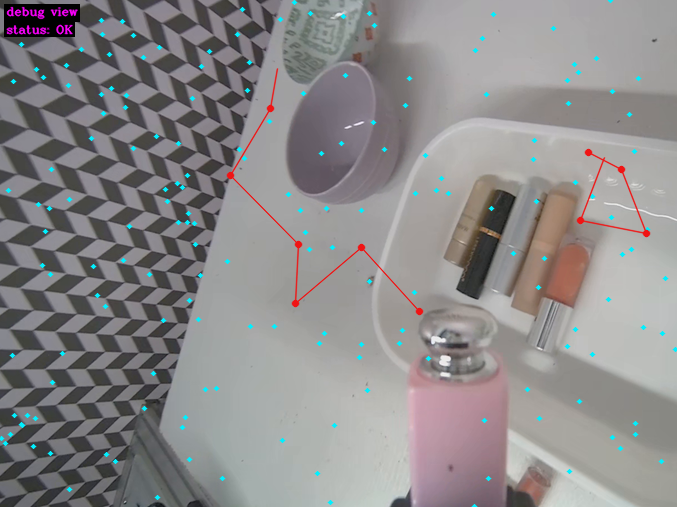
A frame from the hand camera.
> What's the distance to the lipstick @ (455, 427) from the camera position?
Approx. 62 mm.
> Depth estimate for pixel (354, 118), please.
Approx. 389 mm.
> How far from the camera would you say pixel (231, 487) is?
Approx. 460 mm.
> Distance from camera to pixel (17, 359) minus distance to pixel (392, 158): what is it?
Approx. 233 mm.
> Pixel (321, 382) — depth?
Approx. 386 mm.
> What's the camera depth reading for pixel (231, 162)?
Approx. 651 mm.
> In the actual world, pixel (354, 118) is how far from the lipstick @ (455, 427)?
Approx. 361 mm.
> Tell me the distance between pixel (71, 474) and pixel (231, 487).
Approx. 323 mm.
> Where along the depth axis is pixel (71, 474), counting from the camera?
Approx. 642 mm.
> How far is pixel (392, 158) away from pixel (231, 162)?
Approx. 375 mm.
